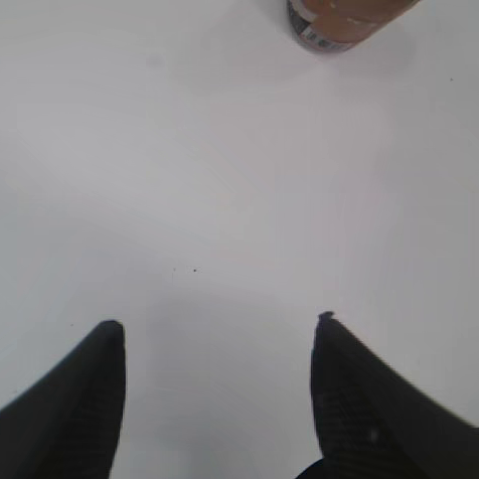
Is the gripper to the left of the bottle in the image? Yes or no?
Yes.
how far forward along the gripper's pointing direction is the bottle relative to the finger tips
Answer in inches. Just the number.
7.5
Would the jaws have to travel up or down in the wrist-cam image to be aimed directly at the bottle?
up
